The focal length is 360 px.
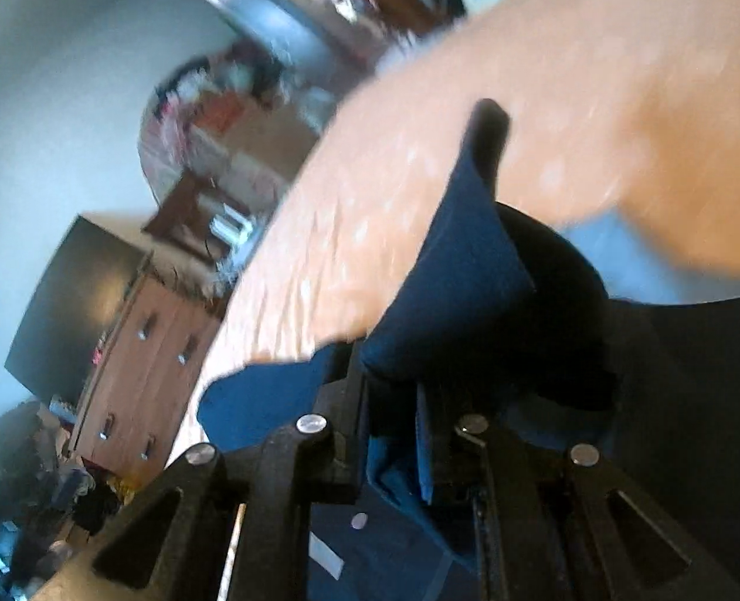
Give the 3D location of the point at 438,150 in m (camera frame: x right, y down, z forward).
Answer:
(0.084, -0.188, 0.432)

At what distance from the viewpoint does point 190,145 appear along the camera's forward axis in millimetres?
1499

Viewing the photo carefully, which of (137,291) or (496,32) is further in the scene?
(137,291)

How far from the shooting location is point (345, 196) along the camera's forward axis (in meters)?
0.576

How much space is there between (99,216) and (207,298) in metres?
0.751

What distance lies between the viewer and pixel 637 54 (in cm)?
24.2

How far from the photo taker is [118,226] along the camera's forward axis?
1.460 meters

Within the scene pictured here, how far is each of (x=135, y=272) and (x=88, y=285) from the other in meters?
0.234

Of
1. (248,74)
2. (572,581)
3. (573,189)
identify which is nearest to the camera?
(572,581)

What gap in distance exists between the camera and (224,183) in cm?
162.6

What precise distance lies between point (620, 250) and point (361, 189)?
0.424 meters

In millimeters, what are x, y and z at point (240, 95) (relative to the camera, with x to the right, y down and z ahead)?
(-701, -1060, 1642)

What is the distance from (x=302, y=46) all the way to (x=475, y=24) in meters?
1.767

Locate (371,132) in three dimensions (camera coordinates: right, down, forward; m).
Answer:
(-0.001, -0.328, 0.674)

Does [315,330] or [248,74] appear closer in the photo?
[315,330]

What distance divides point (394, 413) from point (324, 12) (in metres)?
2.626

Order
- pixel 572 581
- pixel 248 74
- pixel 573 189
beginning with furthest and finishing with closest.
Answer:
pixel 248 74 → pixel 573 189 → pixel 572 581

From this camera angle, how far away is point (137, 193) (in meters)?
1.531

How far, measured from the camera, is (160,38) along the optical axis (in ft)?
5.226

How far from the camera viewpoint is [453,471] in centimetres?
7.2

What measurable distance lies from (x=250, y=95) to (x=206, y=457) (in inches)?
80.69

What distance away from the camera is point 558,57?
0.341 metres

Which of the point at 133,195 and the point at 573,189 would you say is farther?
the point at 133,195
